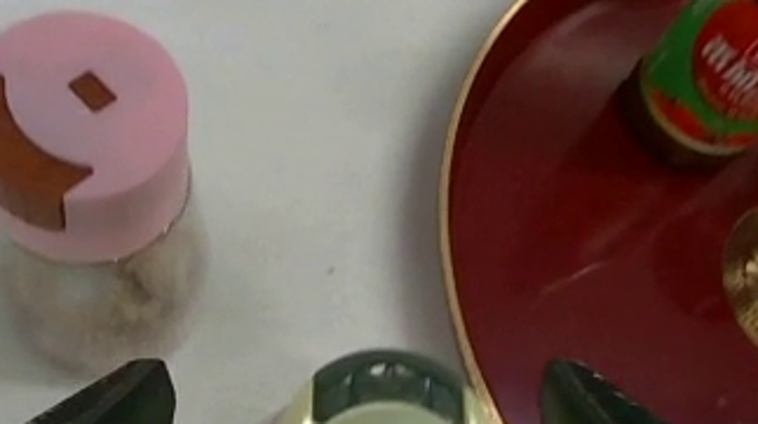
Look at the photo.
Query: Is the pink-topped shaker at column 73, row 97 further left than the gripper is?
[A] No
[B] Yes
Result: B
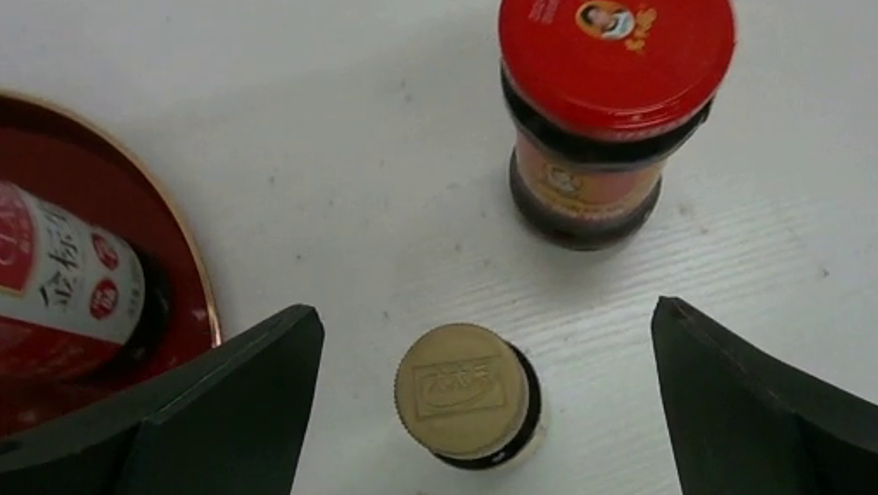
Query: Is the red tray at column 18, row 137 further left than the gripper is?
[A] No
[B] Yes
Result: B
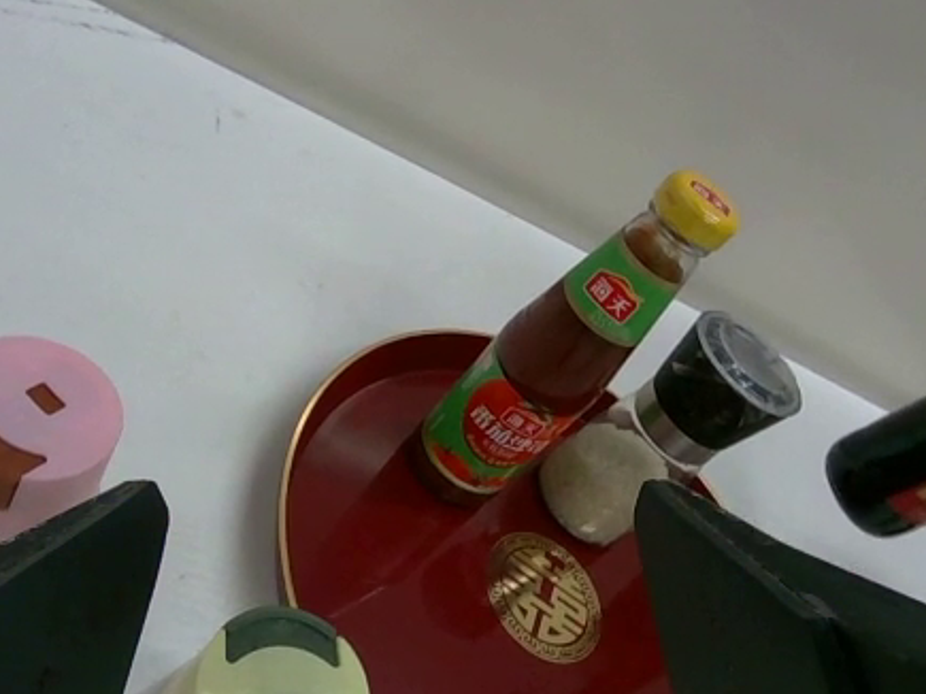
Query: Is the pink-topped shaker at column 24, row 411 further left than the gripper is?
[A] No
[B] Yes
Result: B
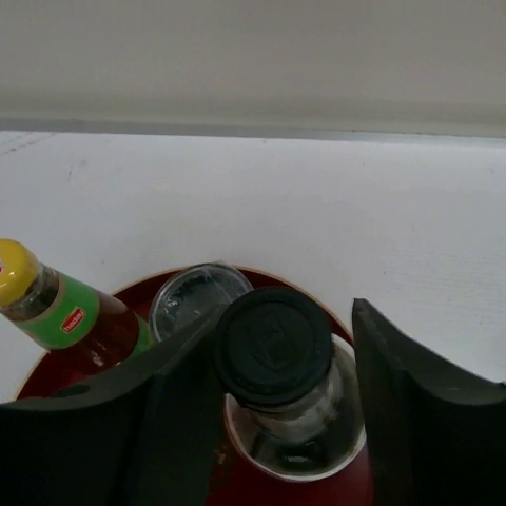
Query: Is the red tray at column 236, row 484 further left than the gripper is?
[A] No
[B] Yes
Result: B
